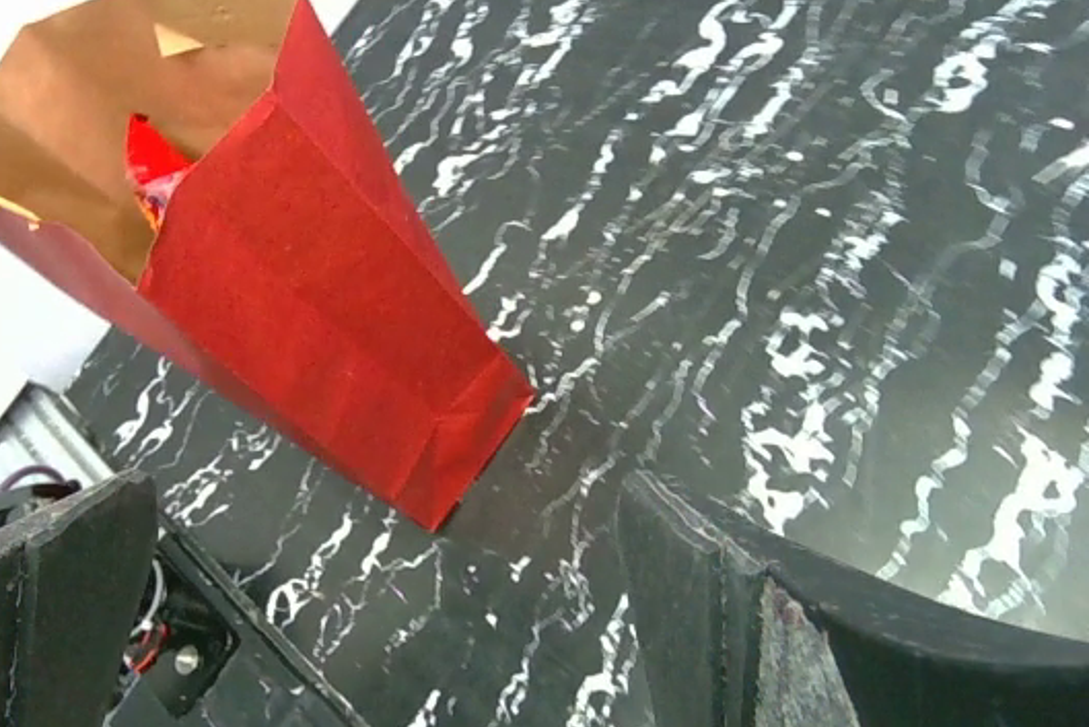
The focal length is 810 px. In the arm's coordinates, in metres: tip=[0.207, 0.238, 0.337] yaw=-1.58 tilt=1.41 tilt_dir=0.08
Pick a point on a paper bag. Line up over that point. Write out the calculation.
Paper bag: at (295, 283)
Where the gripper would land: (726, 701)
Offset right in the image ≈ -0.129 m
Offset up in the image ≈ 0.173 m
Image right, in the arm's axes = (cos(yaw), sin(yaw)) = (cos(-1.58), sin(-1.58)) = (-0.009, -1.000)
Image up, in the arm's axes = (-sin(yaw), cos(yaw)) = (1.000, -0.009)
Move = offset right * image right + offset up * image up = -0.129 * (-0.009, -1.000) + 0.173 * (1.000, -0.009) = (0.174, 0.127) m
Goal = tip + move = (0.207, 0.238) + (0.174, 0.127) = (0.381, 0.365) m
Length of the move = sqrt(0.174^2 + 0.127^2) = 0.215 m
Lined up before moving (within 0.02 m)? 0.215 >= 0.02, so no
